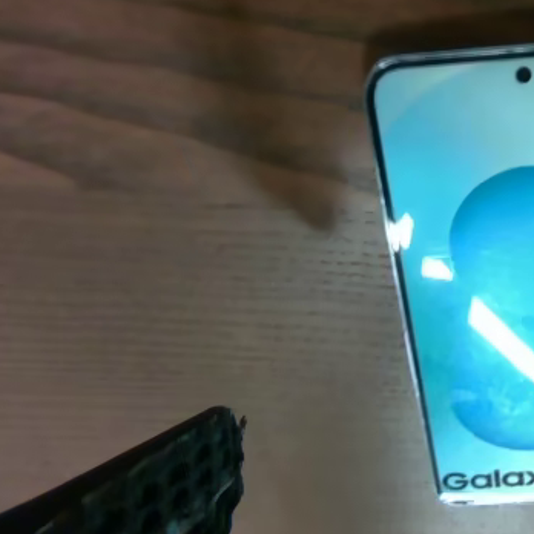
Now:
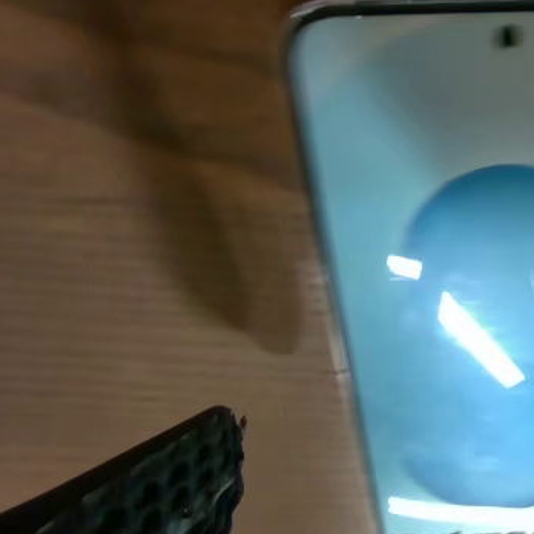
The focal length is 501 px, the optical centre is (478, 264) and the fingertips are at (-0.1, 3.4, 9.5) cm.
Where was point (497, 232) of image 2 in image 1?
[521, 217]
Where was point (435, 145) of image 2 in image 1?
[473, 154]
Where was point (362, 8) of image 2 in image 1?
[423, 60]
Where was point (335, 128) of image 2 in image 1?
[402, 146]
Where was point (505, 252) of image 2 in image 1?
[528, 232]
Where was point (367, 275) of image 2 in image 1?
[423, 255]
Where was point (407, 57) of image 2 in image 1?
[453, 93]
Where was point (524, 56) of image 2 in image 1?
out of view
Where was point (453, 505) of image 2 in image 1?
[493, 447]
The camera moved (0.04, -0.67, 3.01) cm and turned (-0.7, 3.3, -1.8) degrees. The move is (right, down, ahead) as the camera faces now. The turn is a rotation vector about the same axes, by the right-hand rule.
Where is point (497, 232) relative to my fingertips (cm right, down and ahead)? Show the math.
Match in image 1: (521, 217)
Lens distortion: small
Without the rotation = (521, 217) rotated by (0.7, -3.3, 1.8) degrees = (494, 212)
Parallax in y = 212 − 232 = -20 px
Pixels from centre = 212 − 264 = -52 px
Depth = (focal length × move down − pixels from centre × move ahead) / parallax = (501 × (-0.67) − (-52) × 3.01) / (-20) = (-335.67 − (-156.52)) / (-20) = -179.15 / (-20) = 9.0 cm
Right of the camera = (x − centre x) × depth / focal length = (497 − 478) × 9.0 / 501 = 0.3 cm
Down from the camera = (y − centre y) × depth / focal length = (232 − 264) × 9.0 / 501 = -0.6 cm
From the fingertips = (right, down, depth) − fingertips = (0.3, -0.6, 9.0) − (-0.1, 3.4, 9.5) = (0.4, -4.0, -0.5) cm
If I closed now, would that point be between the fingertips? no
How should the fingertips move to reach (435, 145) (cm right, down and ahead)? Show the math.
Match in image 1: (473, 154)
Lens distortion: small
Without the rotation = (473, 154) rotated by (0.7, -3.3, 1.8) degrees = (448, 147)
Parallax in x = 448 − 435 = 13 px
Pixels from centre = 448 − 478 = -30 px
Depth = (focal length × move right − pixels from centre × move ahead) / parallax = (501 × 0.04 − (-30) × 3.01) / 13 = (20.04 − (-90.3)) / 13 = 110.34 / 13 = 8.5 cm
Right of the camera = (x − centre x) × depth / focal length = (435 − 478) × 8.5 / 501 = -0.7 cm
Down from the camera = (y − centre y) × depth / focal length = (145 − 264) × 8.5 / 501 = -2.0 cm
From the fingertips = (right, down, depth) − fingertips = (-0.7, -2.0, 8.5) − (-0.1, 3.4, 9.5) = (-0.6, -5.4, -1.0) cm
If I closed now, would that point be between the fingertips? no
